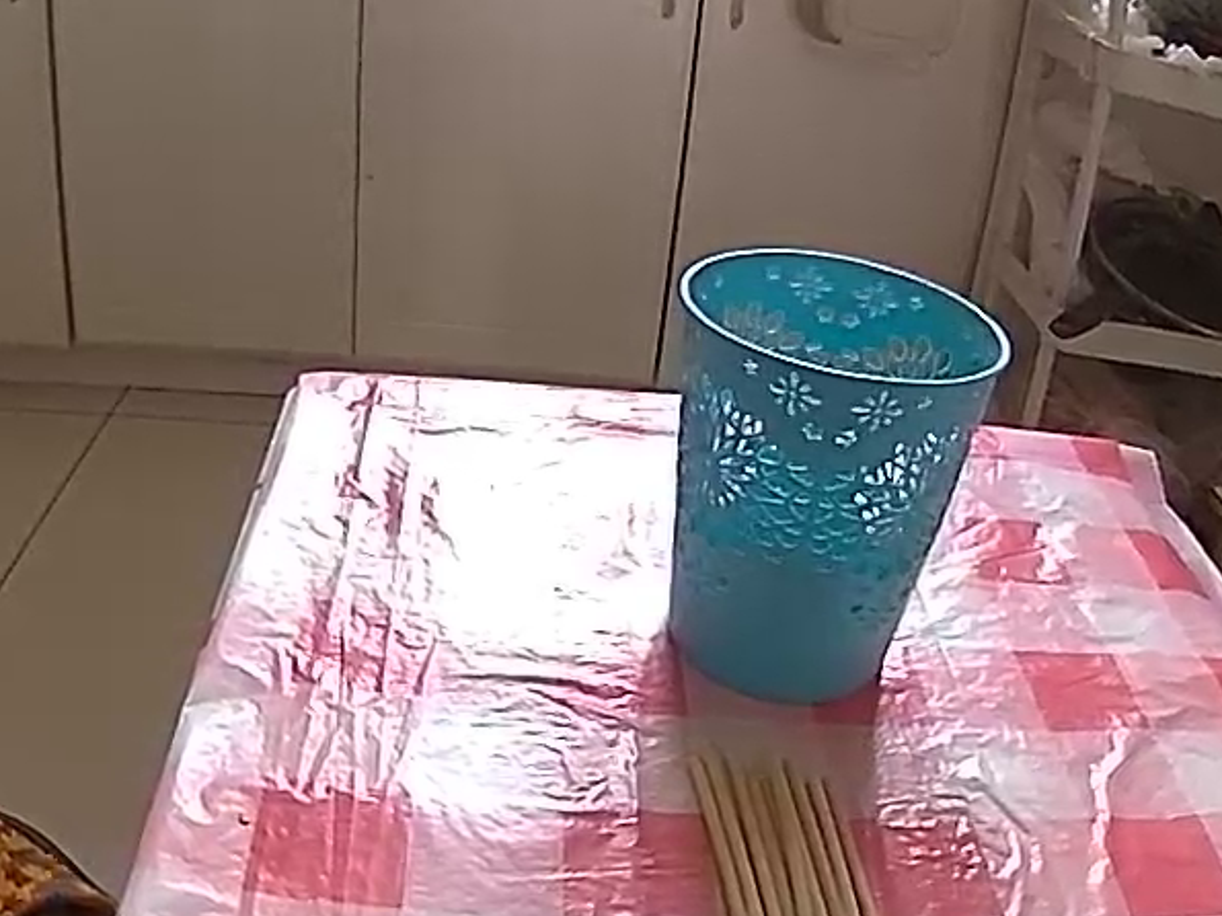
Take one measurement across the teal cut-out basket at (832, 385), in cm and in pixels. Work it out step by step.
Actual size ≈ 10.9 cm
Edge pixels: (678, 472), (956, 481)
Size in the image = sqrt((956 - 678)^2 + (481 - 472)^2) = 278 px
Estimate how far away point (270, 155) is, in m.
1.390
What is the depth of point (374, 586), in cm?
56.4
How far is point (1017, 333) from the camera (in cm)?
127.6
